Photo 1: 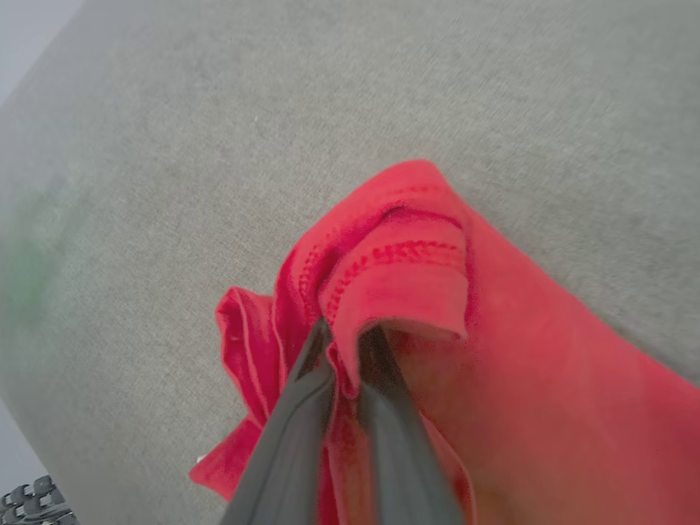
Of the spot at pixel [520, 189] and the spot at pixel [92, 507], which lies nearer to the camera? spot at pixel [520, 189]
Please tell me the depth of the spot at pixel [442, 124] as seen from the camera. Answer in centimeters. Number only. 20.3
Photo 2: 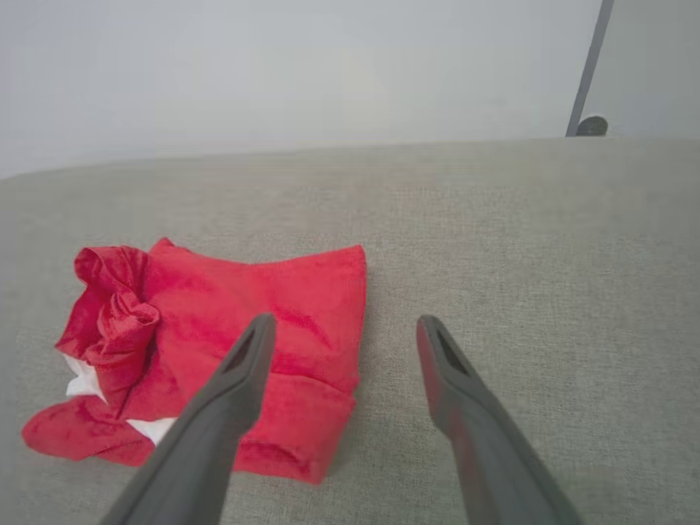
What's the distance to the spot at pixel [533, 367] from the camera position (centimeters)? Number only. 21.1
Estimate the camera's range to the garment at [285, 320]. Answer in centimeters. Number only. 21.2
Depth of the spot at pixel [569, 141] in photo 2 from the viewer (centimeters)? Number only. 35.6
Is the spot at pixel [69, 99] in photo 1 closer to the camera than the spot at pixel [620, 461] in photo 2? No
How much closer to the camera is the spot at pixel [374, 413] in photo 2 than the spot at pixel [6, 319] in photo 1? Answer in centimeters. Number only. 6.3
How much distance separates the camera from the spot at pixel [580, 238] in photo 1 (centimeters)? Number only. 16.6
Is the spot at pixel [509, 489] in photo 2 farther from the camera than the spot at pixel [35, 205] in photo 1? No
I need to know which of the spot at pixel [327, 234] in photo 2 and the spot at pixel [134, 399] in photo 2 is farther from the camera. spot at pixel [327, 234] in photo 2
